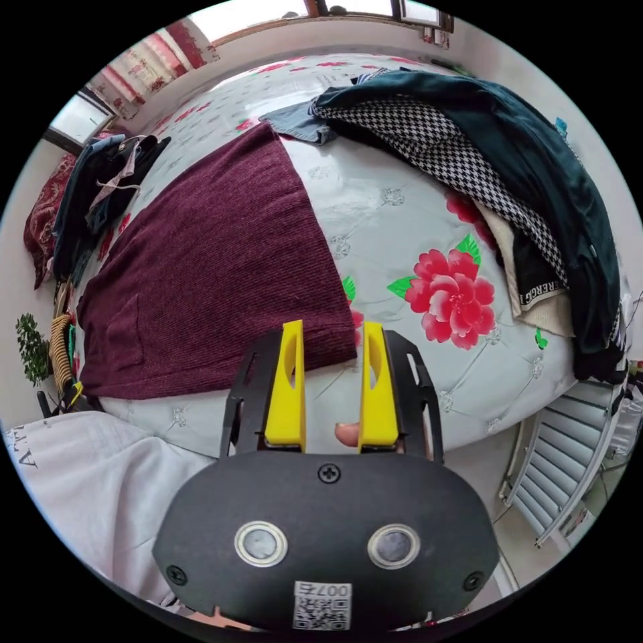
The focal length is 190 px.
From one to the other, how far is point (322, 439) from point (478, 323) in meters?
0.256

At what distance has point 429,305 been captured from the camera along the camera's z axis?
8.32 inches

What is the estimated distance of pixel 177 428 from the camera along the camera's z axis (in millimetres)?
244

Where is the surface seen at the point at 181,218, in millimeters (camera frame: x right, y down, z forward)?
(-267, -204, 256)

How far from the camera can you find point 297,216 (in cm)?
23.1

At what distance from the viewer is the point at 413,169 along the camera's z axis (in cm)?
22.4

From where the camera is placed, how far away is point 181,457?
23.9 cm

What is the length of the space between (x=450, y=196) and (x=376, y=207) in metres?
0.133

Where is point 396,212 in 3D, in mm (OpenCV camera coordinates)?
(103, -162, 224)

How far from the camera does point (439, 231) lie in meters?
0.214

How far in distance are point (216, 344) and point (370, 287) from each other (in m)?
0.220

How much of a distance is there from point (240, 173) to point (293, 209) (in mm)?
156

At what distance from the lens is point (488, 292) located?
0.200m

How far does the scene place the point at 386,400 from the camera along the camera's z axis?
2.81 inches

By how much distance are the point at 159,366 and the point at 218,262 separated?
0.210m

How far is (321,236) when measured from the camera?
8.96 inches

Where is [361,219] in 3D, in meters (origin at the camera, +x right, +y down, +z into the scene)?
(0.053, -0.149, 0.230)

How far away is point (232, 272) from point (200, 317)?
0.082m
